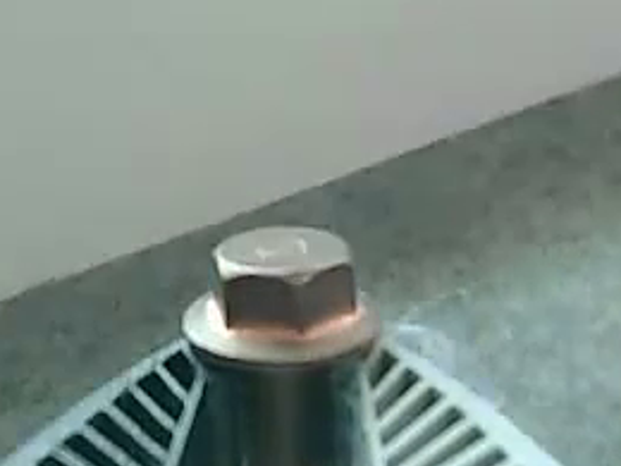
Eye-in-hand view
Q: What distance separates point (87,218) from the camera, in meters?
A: 0.500 m, roughly.
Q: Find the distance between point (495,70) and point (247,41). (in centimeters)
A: About 13.8 cm apart.
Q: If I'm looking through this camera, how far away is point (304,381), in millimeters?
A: Looks like 117 mm.
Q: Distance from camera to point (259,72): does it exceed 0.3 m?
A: Yes
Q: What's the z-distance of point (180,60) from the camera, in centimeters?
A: The depth is 47.6 cm.
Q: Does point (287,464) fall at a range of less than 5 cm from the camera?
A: No
